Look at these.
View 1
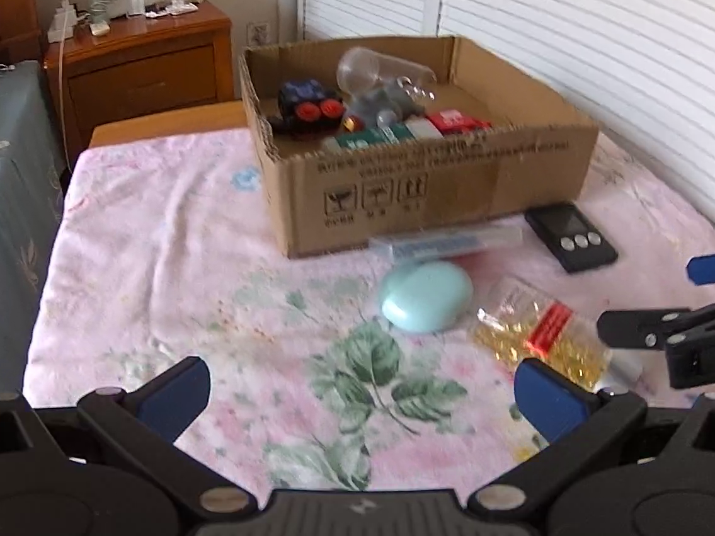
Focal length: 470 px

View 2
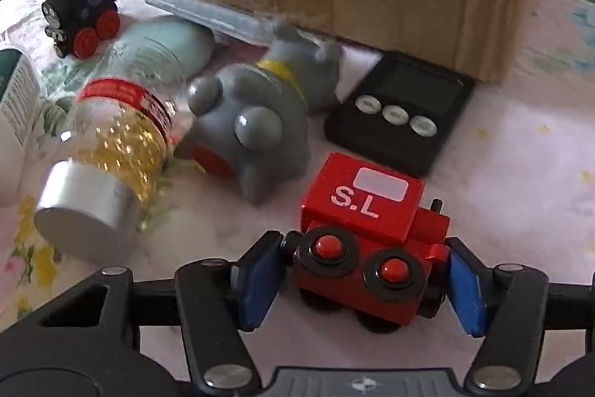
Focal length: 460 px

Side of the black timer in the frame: right.
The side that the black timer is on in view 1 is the right.
